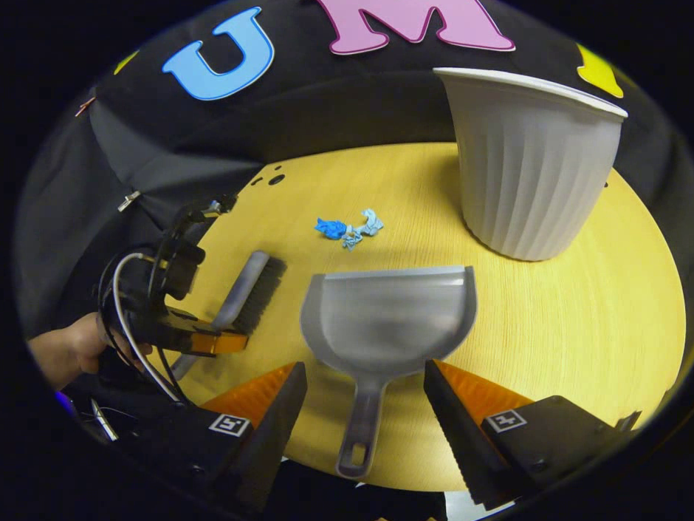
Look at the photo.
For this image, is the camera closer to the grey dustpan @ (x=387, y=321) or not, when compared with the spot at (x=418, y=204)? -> yep
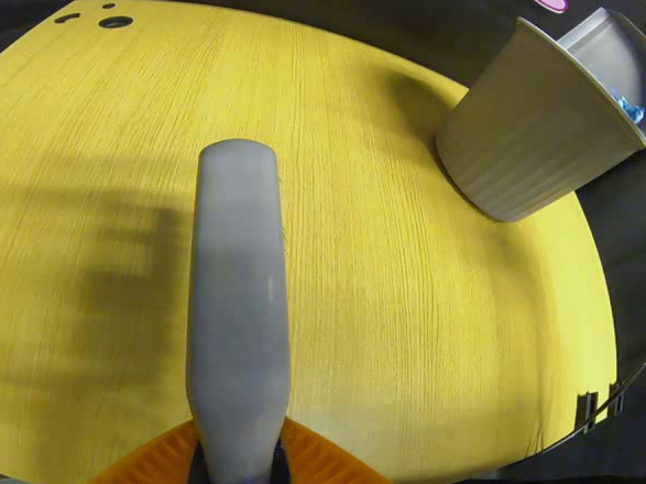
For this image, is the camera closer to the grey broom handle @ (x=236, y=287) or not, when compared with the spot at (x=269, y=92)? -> yep
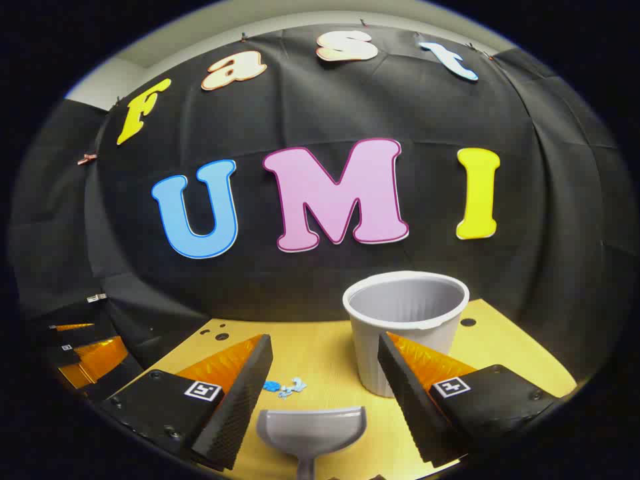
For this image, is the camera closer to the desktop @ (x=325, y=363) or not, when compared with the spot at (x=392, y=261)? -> yep
